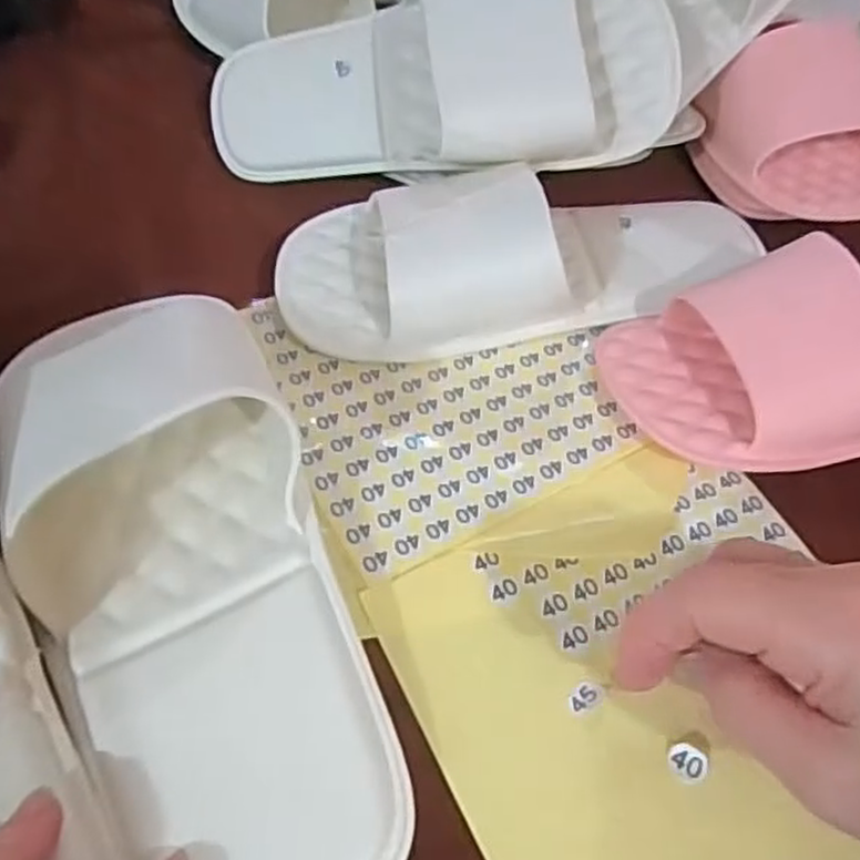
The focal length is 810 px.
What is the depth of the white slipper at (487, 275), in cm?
39.8
